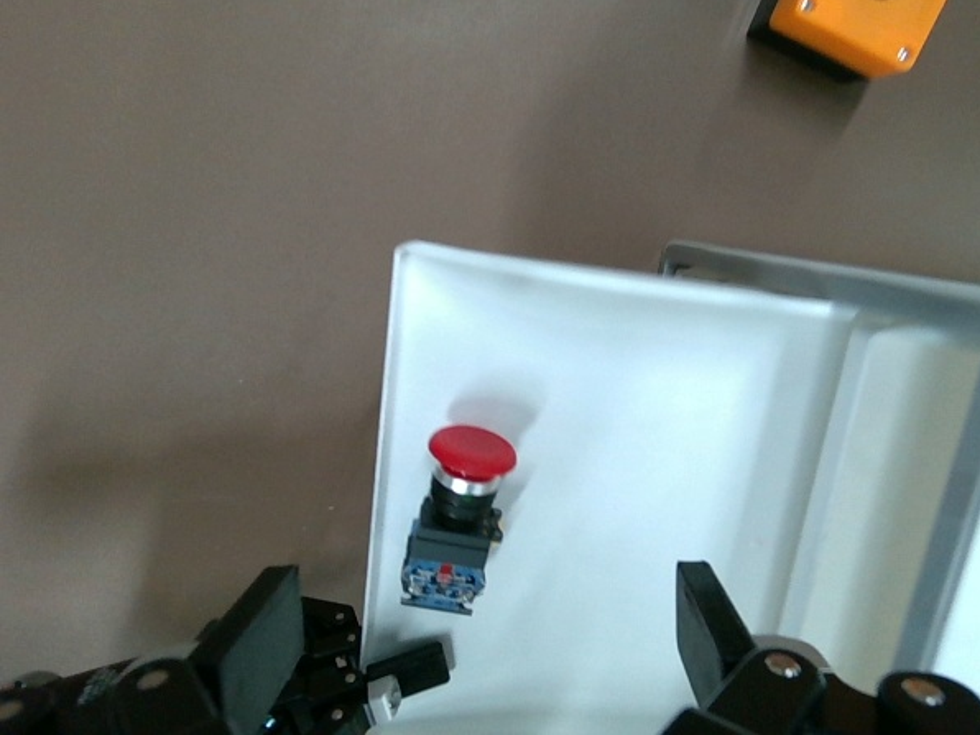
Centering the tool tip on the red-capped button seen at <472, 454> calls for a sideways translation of 1.2 centimeters left.
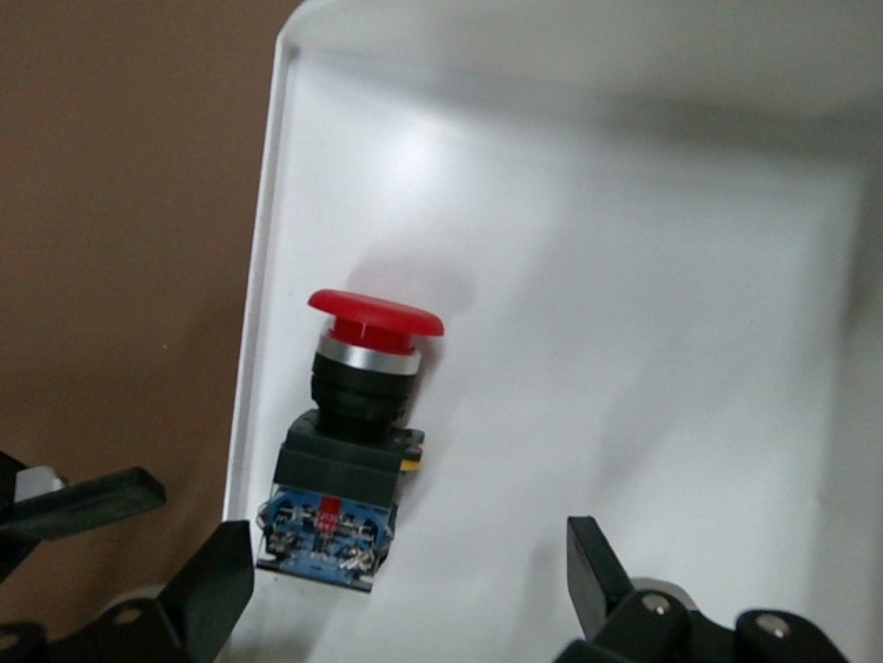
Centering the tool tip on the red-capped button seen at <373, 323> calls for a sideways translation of 1.4 centimeters left.
